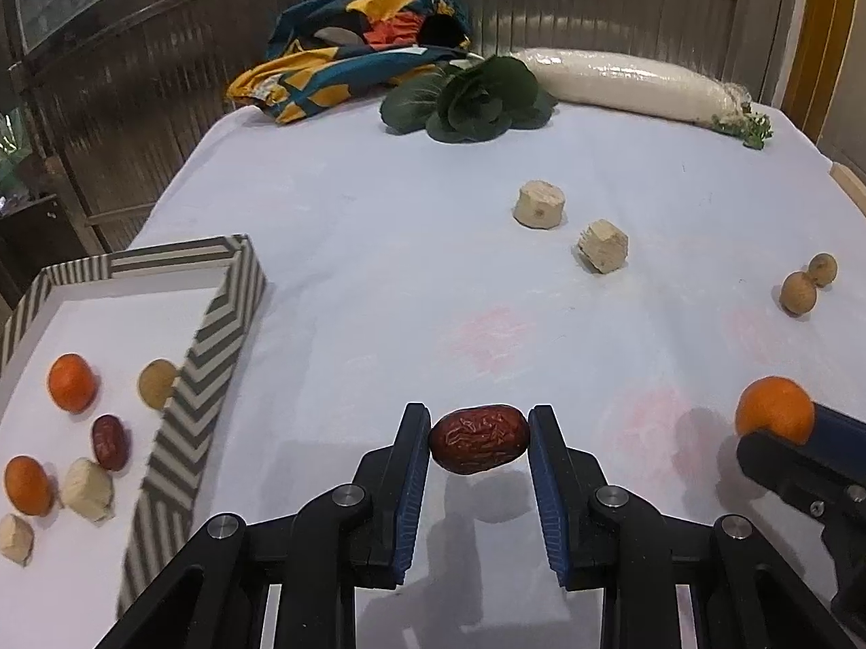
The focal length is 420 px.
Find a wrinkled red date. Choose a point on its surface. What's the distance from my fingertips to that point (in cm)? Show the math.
Where the fingertips would meet: pixel (475, 429), depth: about 13.1 cm
Wrinkled red date: pixel (479, 440), depth: about 11.0 cm
Ahead = object depth - fingertip depth = 11.0 - 13.1 = -2.1 cm
Right of the fingertips: about 0.1 cm
Down from the fingertips: about -0.2 cm
Distance = sqrt(ahead^2 + right^2 + down^2) = sqrt((-2.1)^2 + 0.1^2 + (-0.2)^2) = 2.1 cm
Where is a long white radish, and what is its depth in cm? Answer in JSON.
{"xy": [639, 87], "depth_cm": 39.5}
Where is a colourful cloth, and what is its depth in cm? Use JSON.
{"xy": [347, 53], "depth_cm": 40.8}
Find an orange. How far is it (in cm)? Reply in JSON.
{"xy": [775, 410], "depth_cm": 11.5}
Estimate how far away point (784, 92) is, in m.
0.530
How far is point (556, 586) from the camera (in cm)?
12.8
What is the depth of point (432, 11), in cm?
44.4
